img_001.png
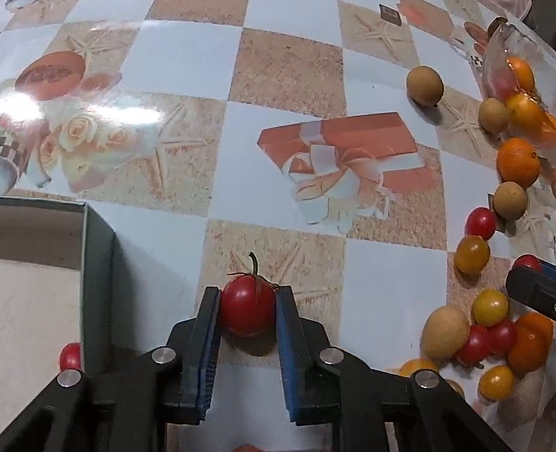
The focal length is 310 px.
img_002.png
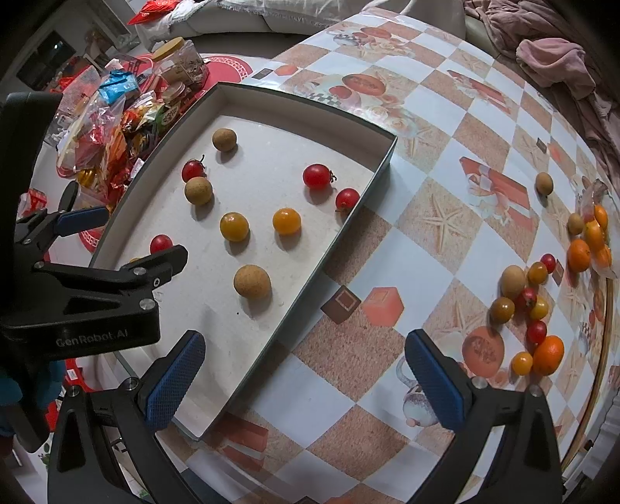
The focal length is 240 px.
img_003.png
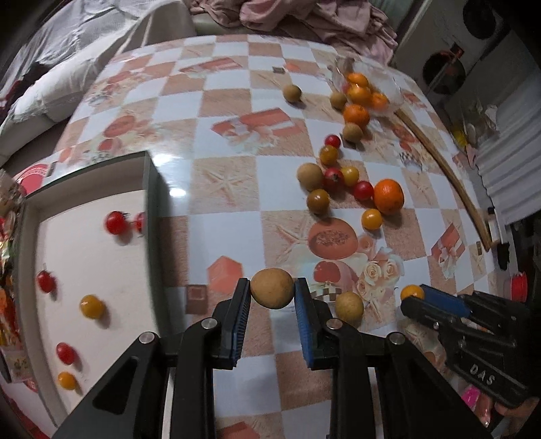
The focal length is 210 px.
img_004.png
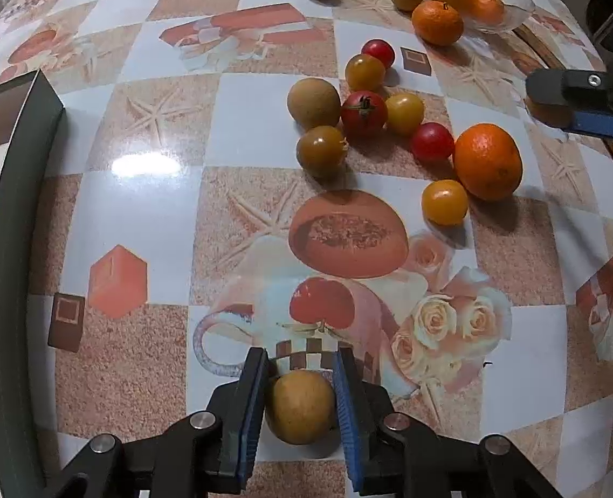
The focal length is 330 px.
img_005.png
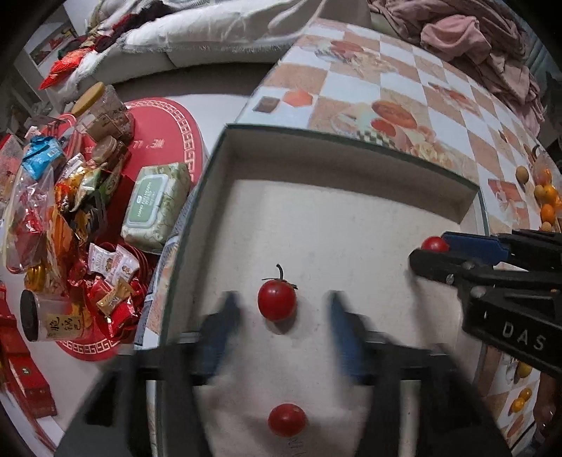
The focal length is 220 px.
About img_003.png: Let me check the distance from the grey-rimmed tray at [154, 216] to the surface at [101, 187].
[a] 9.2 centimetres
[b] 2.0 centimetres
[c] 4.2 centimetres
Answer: a
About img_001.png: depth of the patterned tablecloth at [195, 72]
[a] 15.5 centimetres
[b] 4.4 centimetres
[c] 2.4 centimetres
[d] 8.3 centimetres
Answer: a
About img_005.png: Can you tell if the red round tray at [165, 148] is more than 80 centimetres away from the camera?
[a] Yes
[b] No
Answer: b
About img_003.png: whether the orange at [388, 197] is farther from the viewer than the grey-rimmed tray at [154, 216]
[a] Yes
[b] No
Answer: a
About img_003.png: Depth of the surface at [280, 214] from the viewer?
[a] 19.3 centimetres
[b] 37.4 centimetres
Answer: a
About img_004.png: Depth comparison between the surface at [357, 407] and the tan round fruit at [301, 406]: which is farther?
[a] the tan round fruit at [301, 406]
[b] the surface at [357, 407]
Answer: a
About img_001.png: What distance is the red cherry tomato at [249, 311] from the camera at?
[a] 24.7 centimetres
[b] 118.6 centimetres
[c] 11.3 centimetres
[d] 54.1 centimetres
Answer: c
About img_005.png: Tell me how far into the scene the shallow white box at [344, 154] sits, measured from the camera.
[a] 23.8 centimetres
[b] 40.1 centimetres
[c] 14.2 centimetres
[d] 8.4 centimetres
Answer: c
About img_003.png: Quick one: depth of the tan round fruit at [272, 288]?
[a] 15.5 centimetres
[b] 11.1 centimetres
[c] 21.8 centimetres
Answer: b
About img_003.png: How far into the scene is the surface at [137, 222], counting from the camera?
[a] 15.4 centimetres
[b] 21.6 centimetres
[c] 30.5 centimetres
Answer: a
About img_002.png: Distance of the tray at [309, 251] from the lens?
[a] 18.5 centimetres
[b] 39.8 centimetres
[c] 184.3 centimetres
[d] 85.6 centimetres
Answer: a
